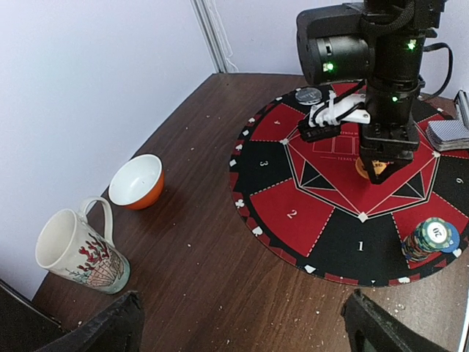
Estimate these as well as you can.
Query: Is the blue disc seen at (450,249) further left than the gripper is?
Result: No.
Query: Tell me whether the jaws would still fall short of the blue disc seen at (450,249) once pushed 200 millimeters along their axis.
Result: No.
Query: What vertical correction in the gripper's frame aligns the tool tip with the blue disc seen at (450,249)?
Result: 99 millimeters down.
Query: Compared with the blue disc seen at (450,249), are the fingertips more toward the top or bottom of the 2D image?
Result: Bottom.
